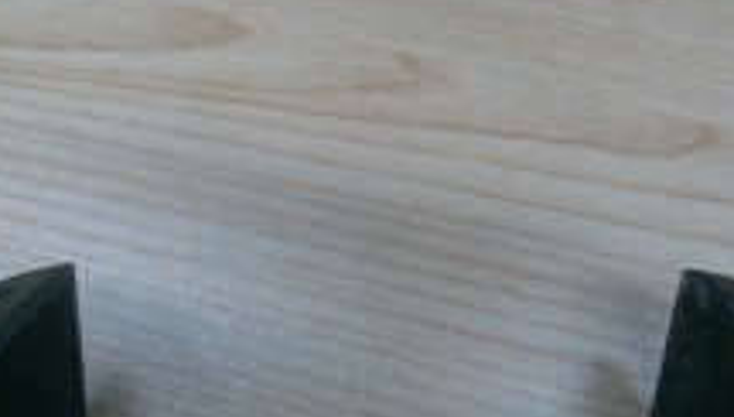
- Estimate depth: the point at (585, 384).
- 4.2in.
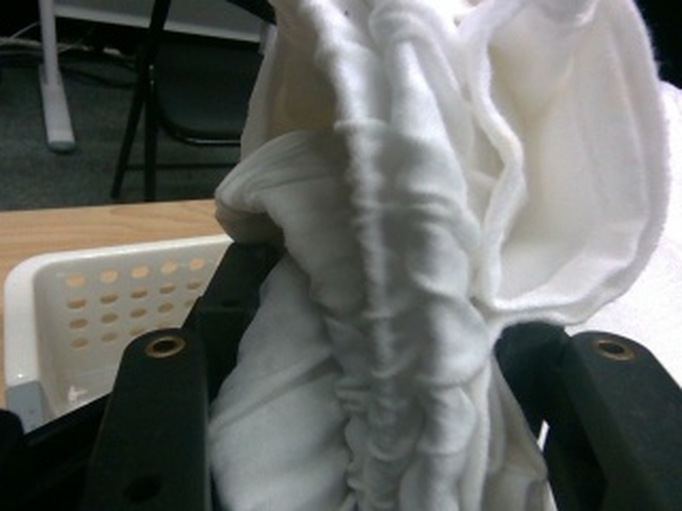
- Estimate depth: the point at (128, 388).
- 2.4in.
